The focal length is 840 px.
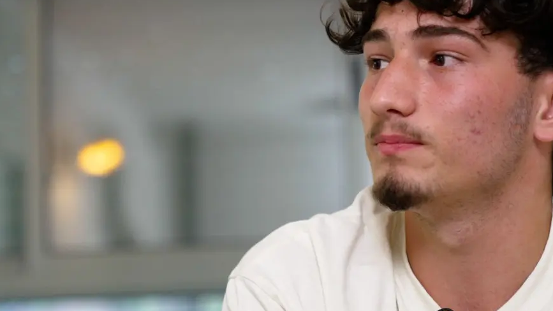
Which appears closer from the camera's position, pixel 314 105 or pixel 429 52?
pixel 429 52

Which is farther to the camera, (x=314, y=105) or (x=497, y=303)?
(x=314, y=105)

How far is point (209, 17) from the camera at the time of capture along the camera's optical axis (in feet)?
9.00

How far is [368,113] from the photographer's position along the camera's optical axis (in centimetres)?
137

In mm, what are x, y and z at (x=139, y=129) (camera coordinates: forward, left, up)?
(2735, 449, 87)

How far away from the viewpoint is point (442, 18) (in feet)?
4.34

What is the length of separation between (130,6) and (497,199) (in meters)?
1.71

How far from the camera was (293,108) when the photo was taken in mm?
2710

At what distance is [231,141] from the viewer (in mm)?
2740

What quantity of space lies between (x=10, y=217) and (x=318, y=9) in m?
1.24

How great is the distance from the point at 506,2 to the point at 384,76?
8.8 inches

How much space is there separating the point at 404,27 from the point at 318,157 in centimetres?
138

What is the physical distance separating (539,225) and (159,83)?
158 cm

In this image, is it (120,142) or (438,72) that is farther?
(120,142)

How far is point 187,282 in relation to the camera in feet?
8.50

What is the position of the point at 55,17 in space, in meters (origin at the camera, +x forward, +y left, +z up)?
(2.78, 0.74, 0.46)

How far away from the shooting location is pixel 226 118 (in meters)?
2.73

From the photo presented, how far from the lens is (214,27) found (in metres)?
2.74

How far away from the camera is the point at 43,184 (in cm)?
268

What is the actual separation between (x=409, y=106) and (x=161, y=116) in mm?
1554

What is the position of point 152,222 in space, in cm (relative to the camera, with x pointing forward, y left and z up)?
(274, 41, -22)
